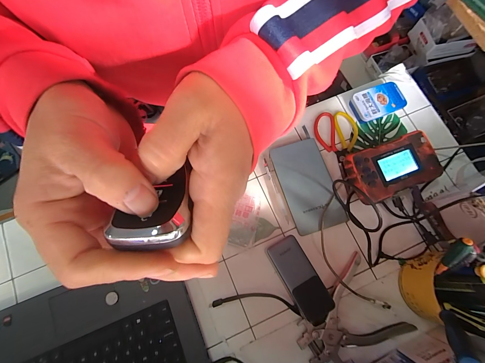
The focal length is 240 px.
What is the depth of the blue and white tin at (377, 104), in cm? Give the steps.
Edges: (352, 110), (402, 93)
Actual size ≈ 11.3 cm
Apparent size = √((402 − 352)² + (110 − 93)²) = 53 px
Depth = focal length × actual size ÷ apparent size = 240 × 11.3 ÷ 53 = 51.2 cm
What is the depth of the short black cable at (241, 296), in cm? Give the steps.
Edges: (212, 301), (299, 309)
Actual size ≈ 14.9 cm
Apparent size = √((299 − 212)² + (309 − 301)²) = 87 px
Depth = focal length × actual size ÷ apparent size = 240 × 14.9 ÷ 87 = 41.1 cm
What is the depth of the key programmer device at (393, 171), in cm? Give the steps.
Edges: (347, 180), (434, 150)
Actual size ≈ 17.6 cm
Apparent size = √((434 − 347)² + (180 − 150)²) = 92 px
Depth = focal length × actual size ÷ apparent size = 240 × 17.6 ÷ 92 = 45.9 cm
